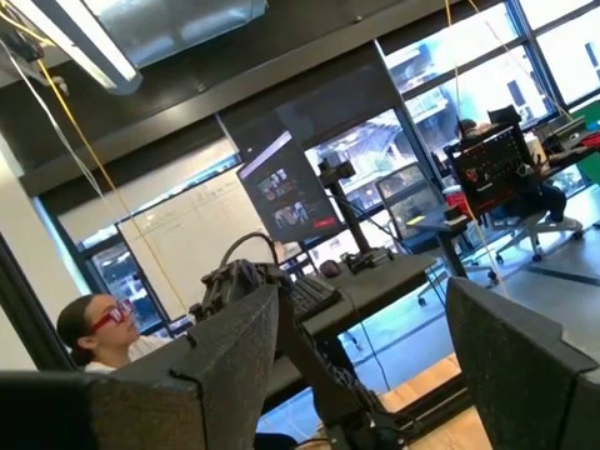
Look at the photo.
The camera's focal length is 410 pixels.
Operator: Check which of the person seen at (104, 330) and pixel (19, 328) is farther from the camera.
Robot: The person seen at (104, 330) is farther.
Operator: I want to know how far pixel (565, 39) is from the camera. Answer in meters.
Robot: Somewhere near 4.08 m.
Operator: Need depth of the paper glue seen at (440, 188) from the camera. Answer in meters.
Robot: I can't find the paper glue in this picture.
